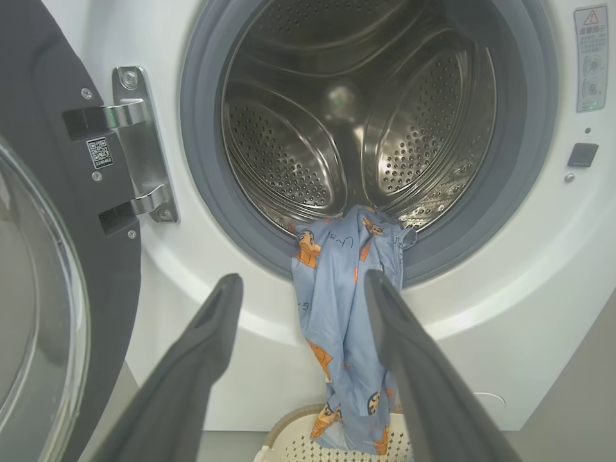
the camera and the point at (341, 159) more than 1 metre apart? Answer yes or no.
no
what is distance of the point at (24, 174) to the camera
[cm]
~18.7 centimetres
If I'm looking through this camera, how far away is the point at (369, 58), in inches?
~22.9 inches
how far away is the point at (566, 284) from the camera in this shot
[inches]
~12.6 inches
